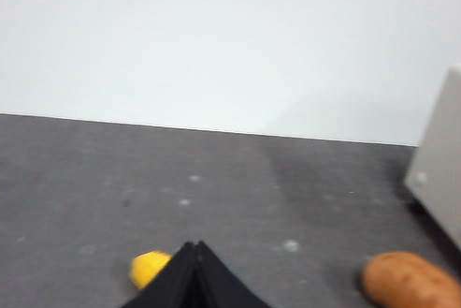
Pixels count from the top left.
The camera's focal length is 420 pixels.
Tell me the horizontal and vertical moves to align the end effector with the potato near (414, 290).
20.0 centimetres right; 16.8 centimetres down.
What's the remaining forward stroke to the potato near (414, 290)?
22.2 centimetres.
